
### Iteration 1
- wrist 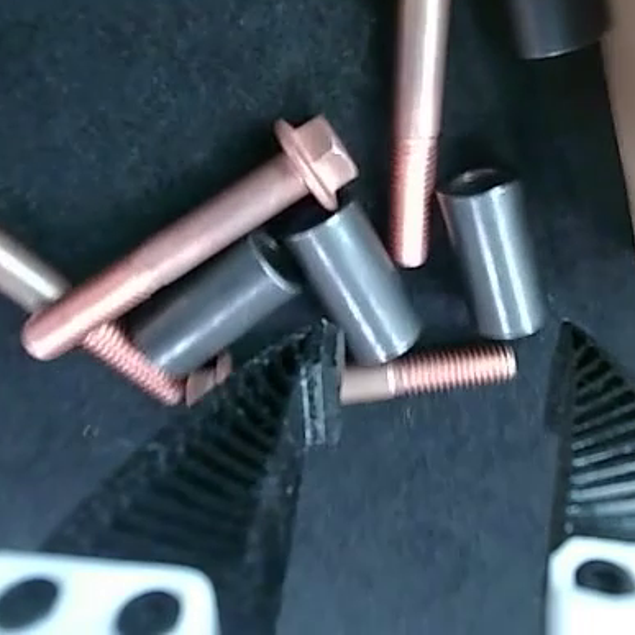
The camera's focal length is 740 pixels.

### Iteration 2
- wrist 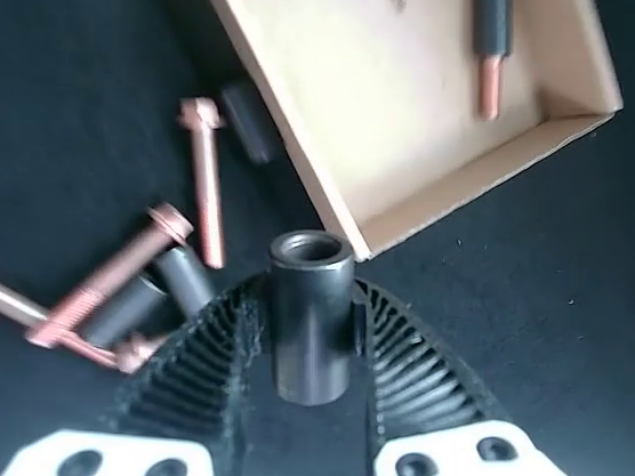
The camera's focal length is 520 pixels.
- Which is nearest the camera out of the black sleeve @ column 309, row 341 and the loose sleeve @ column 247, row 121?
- The black sleeve.
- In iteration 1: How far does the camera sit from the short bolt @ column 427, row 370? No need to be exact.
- 7 inches.
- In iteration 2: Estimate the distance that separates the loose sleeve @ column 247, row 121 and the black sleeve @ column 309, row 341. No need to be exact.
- 5 inches.
